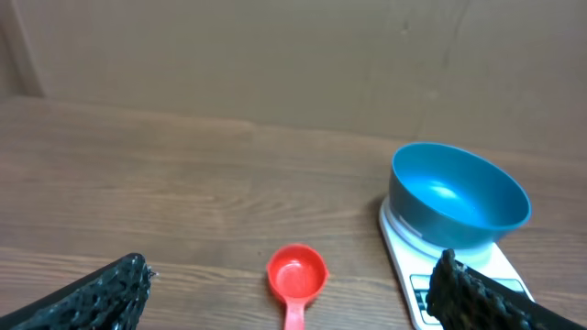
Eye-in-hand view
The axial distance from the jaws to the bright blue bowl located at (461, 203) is 300 mm.
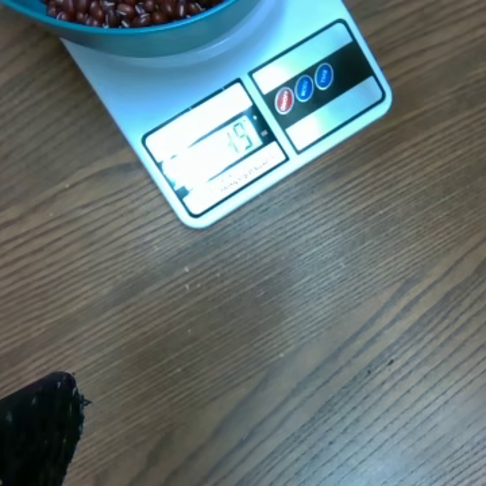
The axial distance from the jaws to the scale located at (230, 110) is 194 mm.
